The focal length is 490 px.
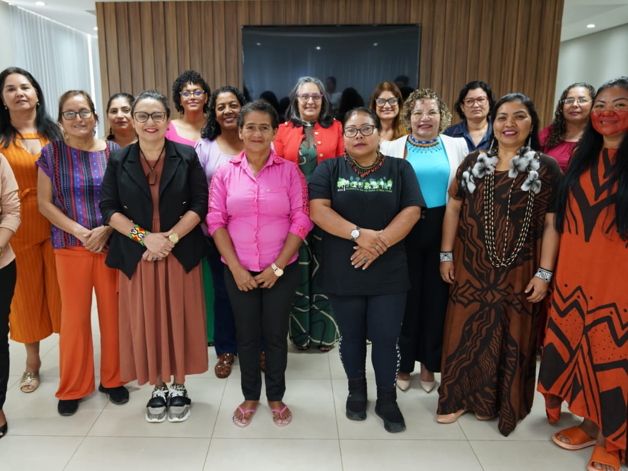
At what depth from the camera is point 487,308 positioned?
252cm

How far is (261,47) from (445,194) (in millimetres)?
3280

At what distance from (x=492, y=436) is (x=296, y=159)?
6.21 feet

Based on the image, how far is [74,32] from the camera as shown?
7252 mm

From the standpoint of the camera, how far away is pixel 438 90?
214 inches

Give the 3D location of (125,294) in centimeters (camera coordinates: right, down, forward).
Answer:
(-100, 31, 253)

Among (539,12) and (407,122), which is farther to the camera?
(539,12)

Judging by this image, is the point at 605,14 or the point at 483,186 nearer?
the point at 483,186

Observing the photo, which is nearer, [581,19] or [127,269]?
[127,269]

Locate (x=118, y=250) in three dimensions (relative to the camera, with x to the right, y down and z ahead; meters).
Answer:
(-1.00, 0.08, 2.46)

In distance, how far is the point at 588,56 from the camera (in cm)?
847

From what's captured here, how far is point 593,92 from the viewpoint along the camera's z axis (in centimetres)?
334

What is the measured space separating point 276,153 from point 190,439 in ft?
5.42

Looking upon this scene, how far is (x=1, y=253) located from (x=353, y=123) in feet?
5.97

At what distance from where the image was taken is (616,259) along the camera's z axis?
2.21 metres

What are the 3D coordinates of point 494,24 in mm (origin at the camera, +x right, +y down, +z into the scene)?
(1897, -2227, 5303)

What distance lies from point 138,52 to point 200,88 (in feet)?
7.96

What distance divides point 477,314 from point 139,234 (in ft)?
5.77

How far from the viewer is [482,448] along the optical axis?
8.19 ft

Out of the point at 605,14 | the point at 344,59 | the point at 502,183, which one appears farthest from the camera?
the point at 605,14

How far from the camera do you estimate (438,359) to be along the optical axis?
2963 millimetres

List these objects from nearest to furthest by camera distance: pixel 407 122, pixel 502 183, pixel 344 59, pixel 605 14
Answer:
pixel 502 183 < pixel 407 122 < pixel 344 59 < pixel 605 14

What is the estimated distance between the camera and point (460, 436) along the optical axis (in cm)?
259
